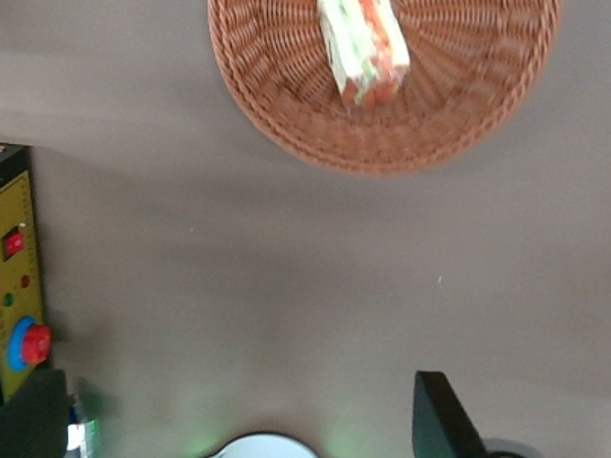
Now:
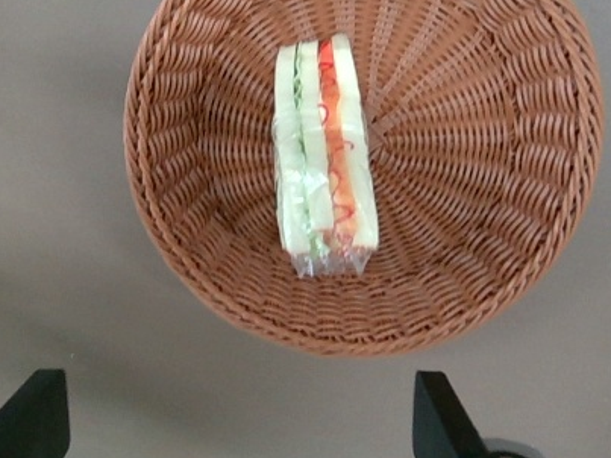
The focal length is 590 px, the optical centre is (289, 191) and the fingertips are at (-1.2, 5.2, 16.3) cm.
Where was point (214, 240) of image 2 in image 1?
[287, 107]
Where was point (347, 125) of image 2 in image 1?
out of view
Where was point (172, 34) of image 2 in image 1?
out of view
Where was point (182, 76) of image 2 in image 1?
out of view
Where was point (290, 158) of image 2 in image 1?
[336, 18]
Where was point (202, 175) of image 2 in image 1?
[268, 61]
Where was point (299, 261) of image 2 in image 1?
[358, 81]
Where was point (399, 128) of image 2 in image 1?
out of view
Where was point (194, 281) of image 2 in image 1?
[280, 136]
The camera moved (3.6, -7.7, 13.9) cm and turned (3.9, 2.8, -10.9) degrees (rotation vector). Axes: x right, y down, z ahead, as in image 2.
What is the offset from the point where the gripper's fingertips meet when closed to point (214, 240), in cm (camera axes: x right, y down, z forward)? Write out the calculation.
Same point in image 1: (287, 107)
Lens distortion: small
With the camera's turn undone = (287, 107) rotated by (-3.9, -2.8, 10.9) degrees = (270, 146)
Shift in y = 146 − 240 = -94 px
Pixels from centre = 146 − 191 = -45 px
Depth = (focal length × move down − pixels from centre × move ahead) / shift = (590 × (-7.7) − (-45) × 13.9) / (-94) = (-4543 − (-625.5)) / (-94) = -3917.5 / (-94) = 41.7 cm
Right of the camera = (x − centre x) × depth / focal length = (214 − 289) × 41.7 / 590 = -5.3 cm
Down from the camera = (y − centre y) × depth / focal length = (240 − 191) × 41.7 / 590 = 3.5 cm
Offset = (right, down, depth) − fingertips = (-5.3, 3.5, 41.7) − (-1.2, 5.2, 16.3) = (-4.1, -1.7, 25.4) cm
Between the fingers? no
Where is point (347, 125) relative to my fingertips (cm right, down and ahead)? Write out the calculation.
Same point in image 1: out of view, so can't triangulate
Depth ≈ 33.1 cm
Right of the camera = (x − centre x) × depth / focal length = (347 − 289) × 33.1 / 590 = 3.3 cm
Down from the camera = (y − centre y) × depth / focal length = (125 − 191) × 33.1 / 590 = -3.7 cm
Offset = (right, down, depth) − fingertips = (3.3, -3.7, 33.1) − (-1.2, 5.2, 16.3) = (4.5, -8.9, 16.8) cm
Between the fingers? no
